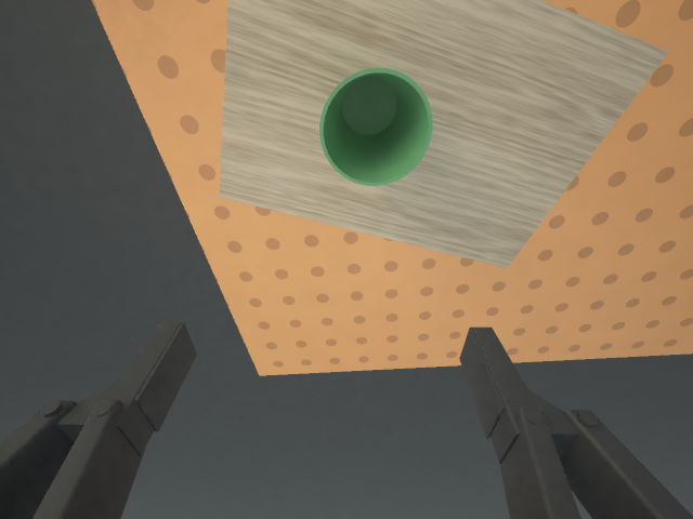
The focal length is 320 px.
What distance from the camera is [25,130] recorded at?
100.3 centimetres

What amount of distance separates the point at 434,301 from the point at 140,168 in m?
1.088

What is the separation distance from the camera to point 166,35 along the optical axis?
0.291m

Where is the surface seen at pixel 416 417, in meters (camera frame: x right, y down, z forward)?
(0.455, 1.033, 2.060)

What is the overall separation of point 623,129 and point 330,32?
320 millimetres

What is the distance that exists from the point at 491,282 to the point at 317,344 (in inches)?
11.81

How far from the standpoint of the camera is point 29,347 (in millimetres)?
1655

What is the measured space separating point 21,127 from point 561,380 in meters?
2.626

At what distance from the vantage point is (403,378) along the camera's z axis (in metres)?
1.800

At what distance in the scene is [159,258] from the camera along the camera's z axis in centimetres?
130.4

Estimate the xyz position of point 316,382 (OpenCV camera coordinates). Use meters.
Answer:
(-0.172, 0.709, 1.826)

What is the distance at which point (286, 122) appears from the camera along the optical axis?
0.335m

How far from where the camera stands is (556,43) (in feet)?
0.959

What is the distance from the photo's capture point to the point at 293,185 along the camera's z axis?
1.237ft

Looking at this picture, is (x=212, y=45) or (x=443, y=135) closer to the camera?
(x=212, y=45)

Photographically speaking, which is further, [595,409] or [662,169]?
[595,409]

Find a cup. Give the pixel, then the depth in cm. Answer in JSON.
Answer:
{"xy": [376, 127], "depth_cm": 33.3}

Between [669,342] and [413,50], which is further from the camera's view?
[669,342]
